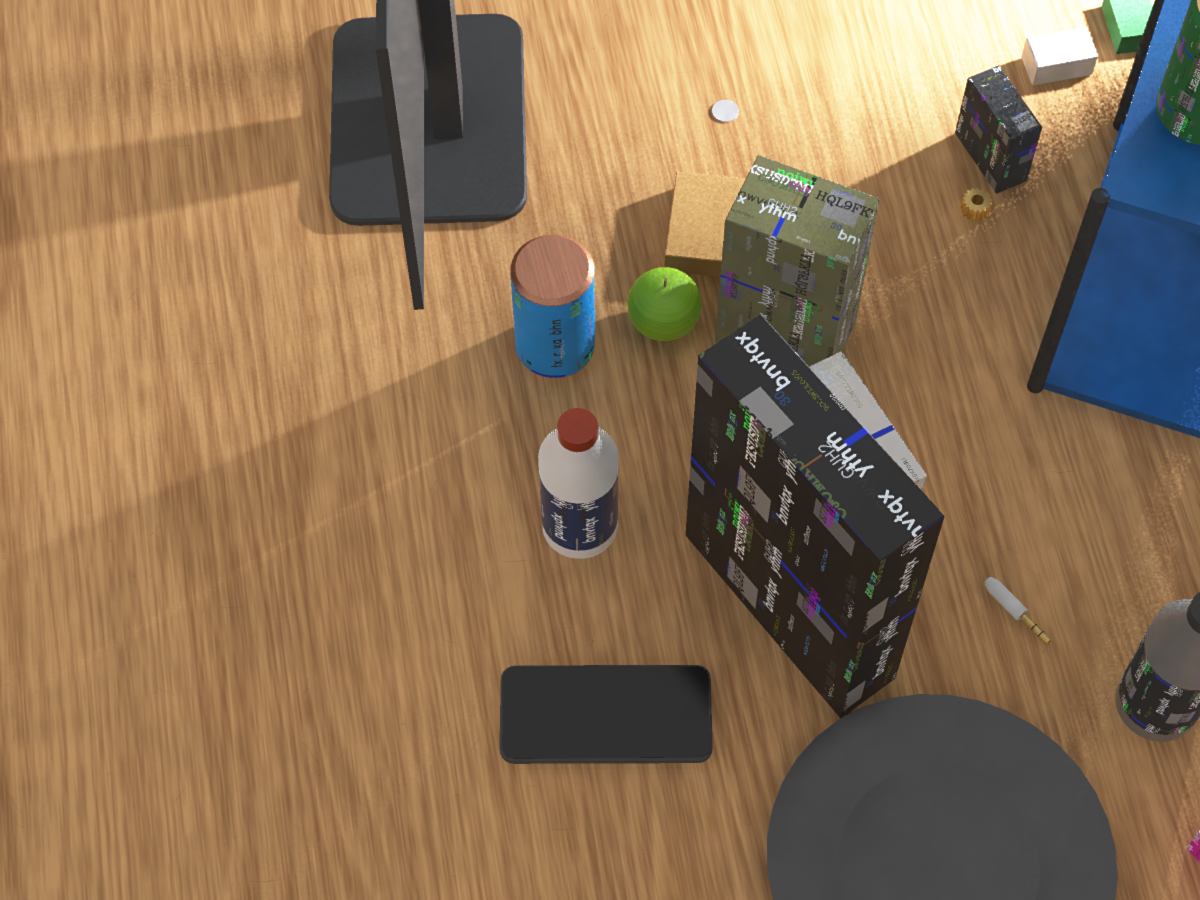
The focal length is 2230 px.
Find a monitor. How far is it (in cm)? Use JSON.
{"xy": [455, 121], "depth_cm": 192.3}
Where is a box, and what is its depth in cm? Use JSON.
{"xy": [806, 515], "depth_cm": 152.0}
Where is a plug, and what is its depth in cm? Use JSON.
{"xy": [1014, 606], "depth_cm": 173.4}
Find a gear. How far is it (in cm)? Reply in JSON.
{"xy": [980, 205], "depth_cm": 190.5}
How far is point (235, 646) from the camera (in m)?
1.73
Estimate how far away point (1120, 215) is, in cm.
190.4
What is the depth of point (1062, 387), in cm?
182.6
